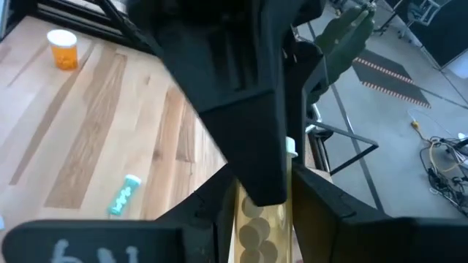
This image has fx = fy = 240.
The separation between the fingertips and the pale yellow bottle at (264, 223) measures 2.7 centimetres.
